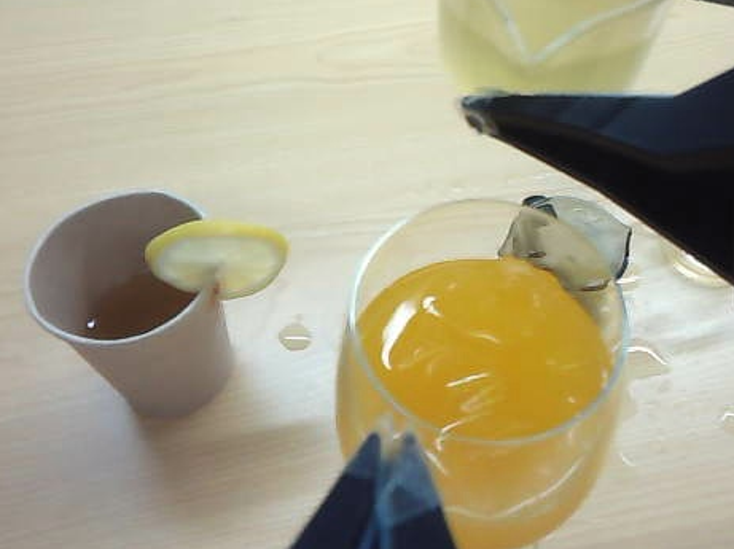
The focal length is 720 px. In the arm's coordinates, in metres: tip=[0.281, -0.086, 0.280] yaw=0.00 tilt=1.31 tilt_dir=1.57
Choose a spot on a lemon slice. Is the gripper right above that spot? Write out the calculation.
Lemon slice: at (218, 253)
Going straight down, the gripper lands: below the image
Error right in the image ≈ -0.086 m
Error up in the image ≈ 0.142 m
Image right, in the arm's axes = (cos(yaw), sin(yaw)) = (cos(0.00), sin(0.00)) = (1.000, 0.000)
Image up, in the arm's axes = (-sin(yaw), cos(yaw)) = (0.000, 1.000)
Move = error right * image right + error up * image up = -0.086 * (1.000, 0.000) + 0.142 * (0.000, 1.000) = (-0.086, 0.142) m
Goal = tip + move = (0.281, -0.086) + (-0.086, 0.142) = (0.195, 0.056) m
Distance to move = sqrt((-0.086)^2 + 0.142^2) = 0.166 m
Lined up (within 0.02 m)? 0.166 >= 0.02, so no
